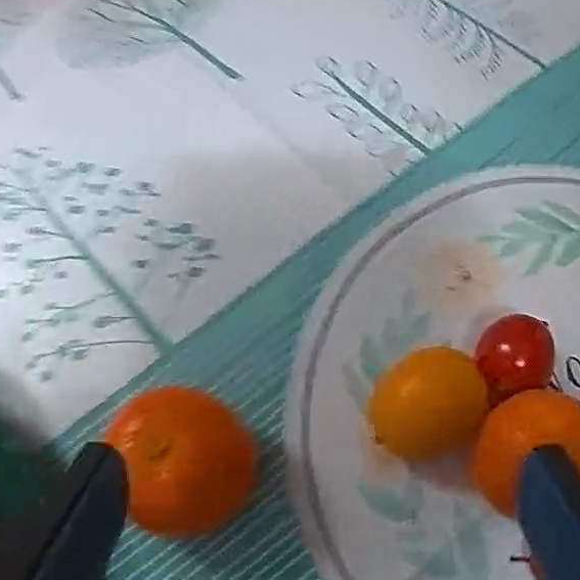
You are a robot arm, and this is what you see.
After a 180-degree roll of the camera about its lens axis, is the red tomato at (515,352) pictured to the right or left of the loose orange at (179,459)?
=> Left.
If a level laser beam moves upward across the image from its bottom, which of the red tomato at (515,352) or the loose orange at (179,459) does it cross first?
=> The loose orange.
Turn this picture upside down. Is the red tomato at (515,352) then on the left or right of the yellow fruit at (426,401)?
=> Left.
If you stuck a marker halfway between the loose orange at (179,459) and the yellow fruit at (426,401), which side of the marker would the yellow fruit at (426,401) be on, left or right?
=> Right.
